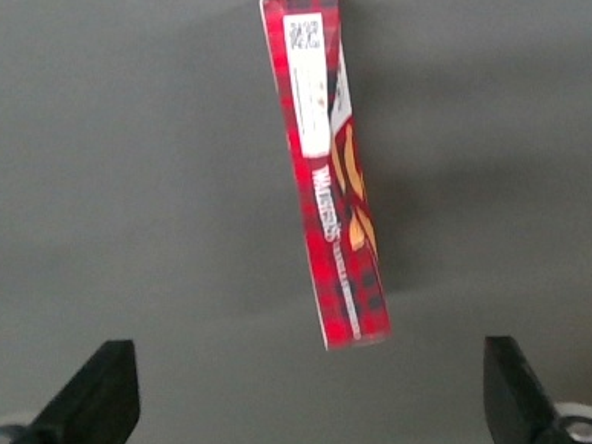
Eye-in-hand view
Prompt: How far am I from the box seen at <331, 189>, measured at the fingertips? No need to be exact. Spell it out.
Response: Seven inches

